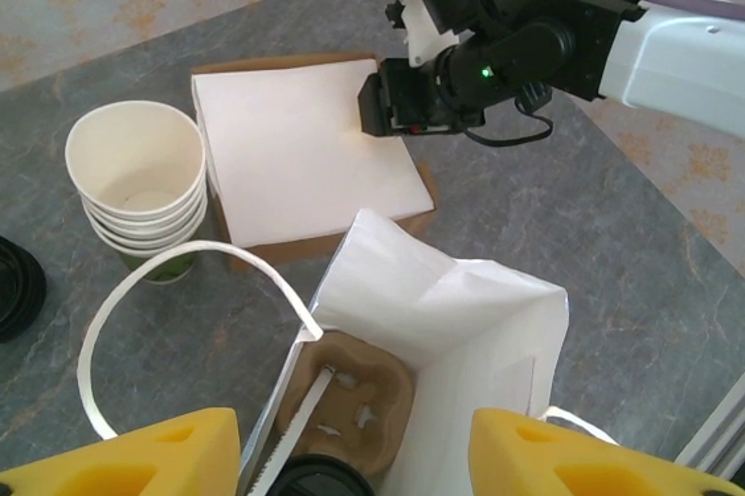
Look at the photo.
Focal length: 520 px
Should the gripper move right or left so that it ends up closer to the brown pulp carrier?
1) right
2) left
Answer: 1
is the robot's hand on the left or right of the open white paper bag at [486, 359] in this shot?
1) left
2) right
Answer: 1
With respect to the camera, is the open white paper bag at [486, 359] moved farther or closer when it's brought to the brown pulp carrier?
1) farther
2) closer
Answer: 1
